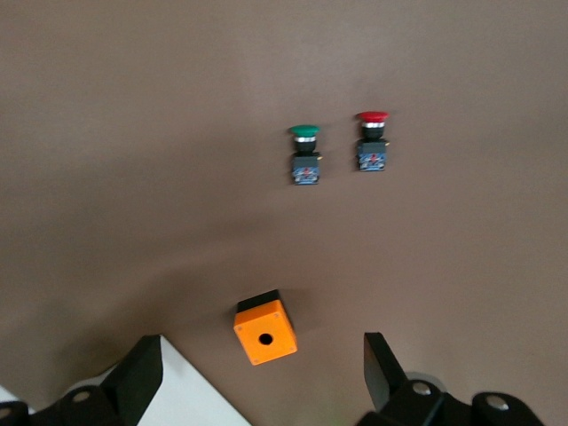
Q1. how far away is pixel <189, 173> from the camera in this shot
A1. 491 millimeters.

Q2. Let me check the distance from pixel <455, 376> to pixel <474, 301>.
A2. 164 millimeters.

Q3. For the log: distance between pixel <27, 69> and pixel <189, 173>?
A3. 240 millimeters.

Q4. What's the distance to pixel <455, 376> from the camera position?
A4. 634 millimeters.

Q5. Please compute the straight-line distance between pixel <518, 189> and pixel <161, 181>.
A5. 534 millimeters.

Q6. Give me the depth of pixel <161, 181>.
A6. 493 millimeters.

